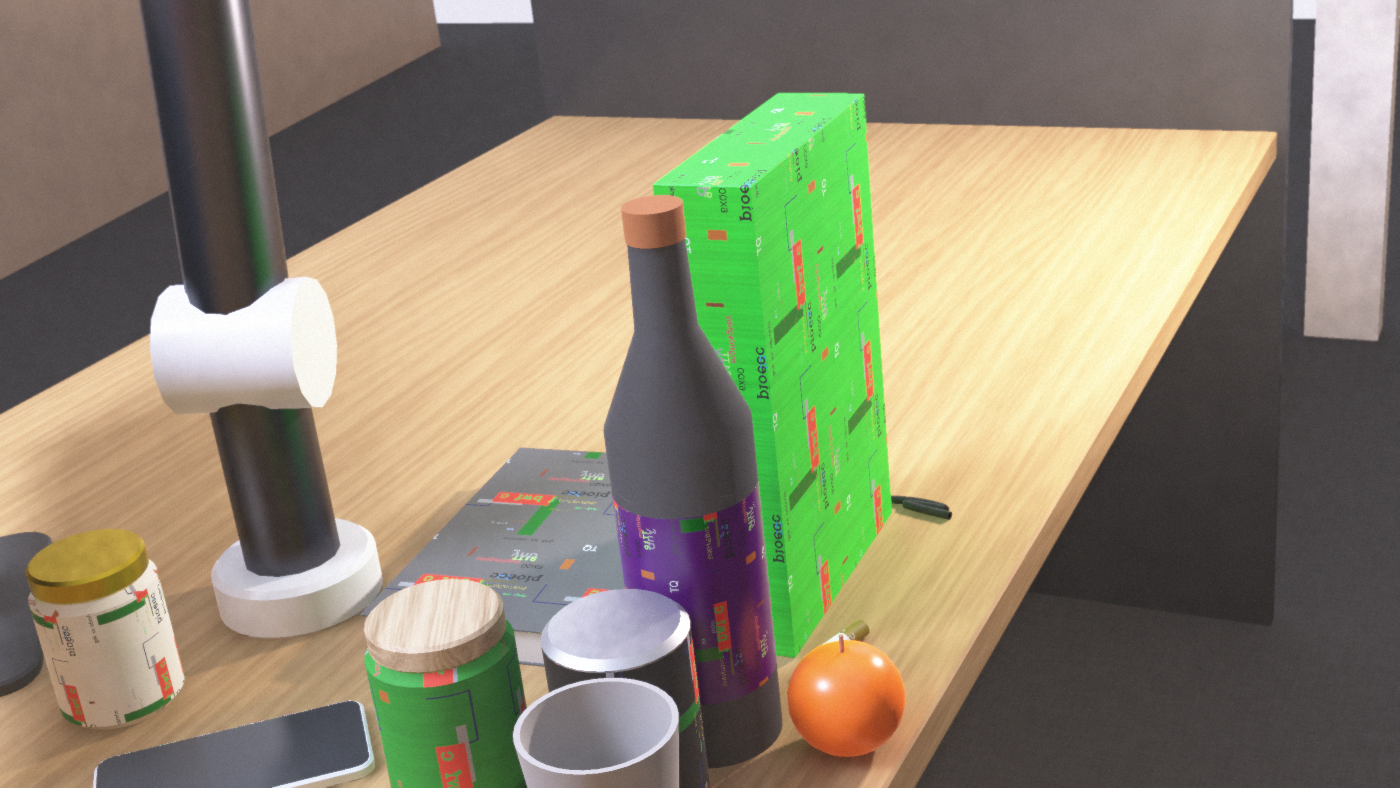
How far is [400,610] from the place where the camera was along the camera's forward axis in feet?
2.944

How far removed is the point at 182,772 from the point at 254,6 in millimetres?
4215

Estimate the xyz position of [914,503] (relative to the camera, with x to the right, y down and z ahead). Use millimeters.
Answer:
(143, 73, 1161)

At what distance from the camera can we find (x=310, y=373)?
41.40 inches

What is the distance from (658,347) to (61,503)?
66.6cm

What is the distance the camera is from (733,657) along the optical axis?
899mm

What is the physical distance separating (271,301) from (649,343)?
0.295 meters

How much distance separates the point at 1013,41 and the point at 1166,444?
51.4cm

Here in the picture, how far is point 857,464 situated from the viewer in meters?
1.089

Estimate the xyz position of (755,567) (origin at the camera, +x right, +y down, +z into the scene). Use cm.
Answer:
(2.9, 8.9, 89.4)

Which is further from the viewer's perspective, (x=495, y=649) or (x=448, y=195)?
(x=448, y=195)

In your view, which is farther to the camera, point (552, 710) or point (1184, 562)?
point (1184, 562)

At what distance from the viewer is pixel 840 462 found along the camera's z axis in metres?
1.059

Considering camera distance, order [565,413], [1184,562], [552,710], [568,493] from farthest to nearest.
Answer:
[1184,562]
[565,413]
[568,493]
[552,710]

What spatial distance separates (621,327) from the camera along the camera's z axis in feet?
5.035

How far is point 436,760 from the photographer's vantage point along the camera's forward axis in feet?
2.893

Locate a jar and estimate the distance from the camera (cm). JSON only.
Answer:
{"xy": [104, 629], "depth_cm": 98.8}

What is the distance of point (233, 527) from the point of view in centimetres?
124.7
